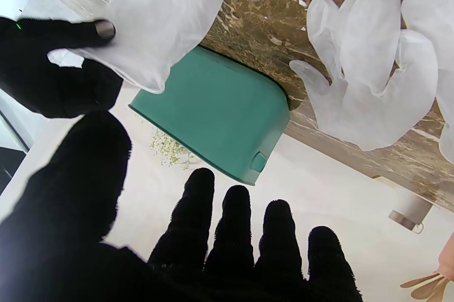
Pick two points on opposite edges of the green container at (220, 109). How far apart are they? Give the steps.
Actual size ≈ 14.6 cm
Edge pixels: (188, 149), (241, 65)
Size in the image = √((241 − 188)² + (149 − 65)²) = 99 px
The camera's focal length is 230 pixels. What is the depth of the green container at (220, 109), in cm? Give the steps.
Depth = focal length × actual size / size in the image = 230 × 14.6 / 99 = 33.9 cm
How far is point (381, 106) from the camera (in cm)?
19.1
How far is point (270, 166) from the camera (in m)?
0.63
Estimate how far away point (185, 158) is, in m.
0.74
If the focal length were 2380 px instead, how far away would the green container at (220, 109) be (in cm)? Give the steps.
Depth = focal length × actual size / size in the image = 2380 × 14.6 / 99 = 351.0 cm
